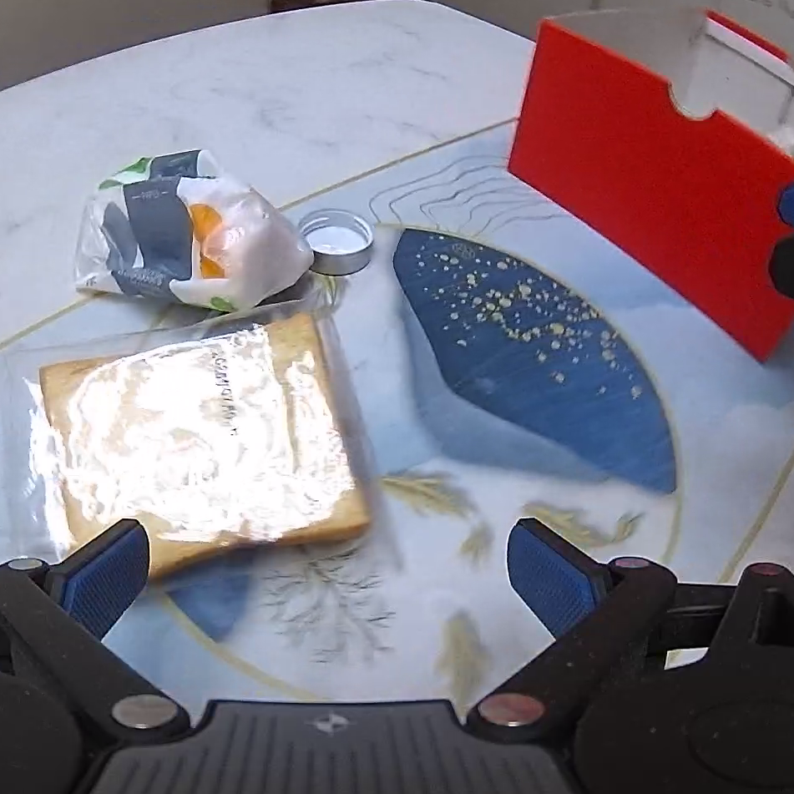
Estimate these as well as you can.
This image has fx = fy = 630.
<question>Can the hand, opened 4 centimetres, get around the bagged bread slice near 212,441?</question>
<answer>No</answer>
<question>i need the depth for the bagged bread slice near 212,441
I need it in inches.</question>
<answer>7.8 inches.</answer>
